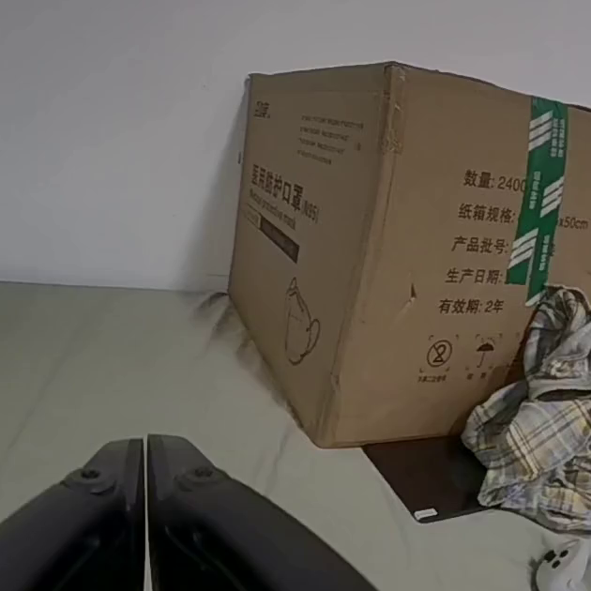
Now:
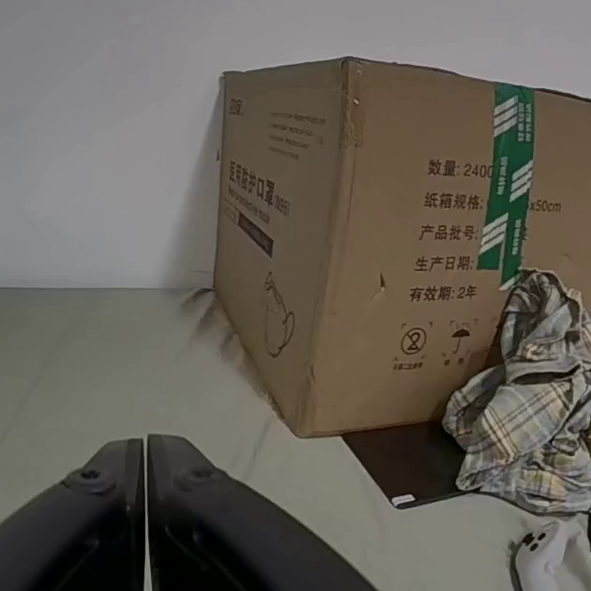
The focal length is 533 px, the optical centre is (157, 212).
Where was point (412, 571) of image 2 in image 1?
[436, 586]
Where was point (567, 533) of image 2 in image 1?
[588, 551]
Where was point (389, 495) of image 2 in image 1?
[411, 509]
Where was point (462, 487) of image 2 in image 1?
[484, 502]
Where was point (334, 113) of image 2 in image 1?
[373, 118]
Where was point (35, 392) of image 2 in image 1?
[48, 390]
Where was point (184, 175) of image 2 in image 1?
[204, 177]
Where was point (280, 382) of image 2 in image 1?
[301, 390]
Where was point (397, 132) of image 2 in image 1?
[435, 141]
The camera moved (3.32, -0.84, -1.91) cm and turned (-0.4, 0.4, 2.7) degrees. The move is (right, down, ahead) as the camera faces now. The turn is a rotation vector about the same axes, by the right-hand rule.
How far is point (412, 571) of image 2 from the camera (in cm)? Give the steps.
In image 1: (436, 586)
Lens distortion: too large to triangulate
Depth by eye ≈ 41.9 cm
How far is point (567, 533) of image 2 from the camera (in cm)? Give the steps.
In image 1: (588, 551)
Lens distortion: too large to triangulate
Depth by eye ≈ 38.5 cm
